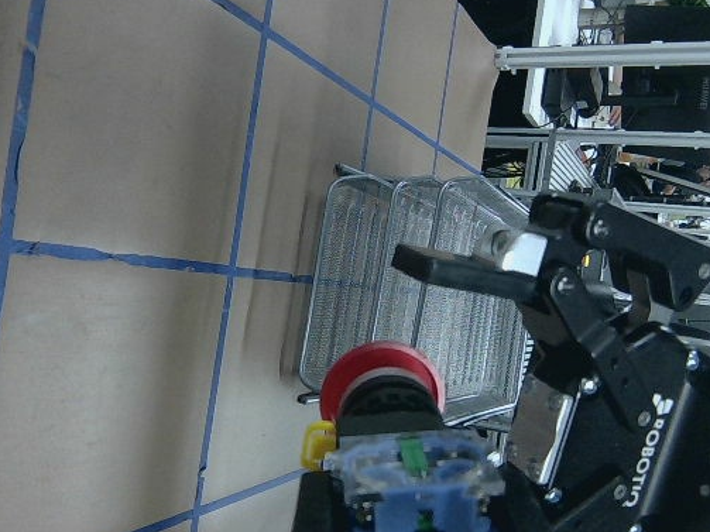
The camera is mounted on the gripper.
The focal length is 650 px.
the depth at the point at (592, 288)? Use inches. The depth is 9.3 inches.
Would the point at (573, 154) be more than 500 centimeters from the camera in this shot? Nope.
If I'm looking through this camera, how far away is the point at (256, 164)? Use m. It's 0.655 meters away.
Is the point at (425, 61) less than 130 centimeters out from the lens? Yep.
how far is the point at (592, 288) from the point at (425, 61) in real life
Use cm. About 80.3 centimeters apart.
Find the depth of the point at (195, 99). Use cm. Roughly 57.0 centimeters from the viewpoint.
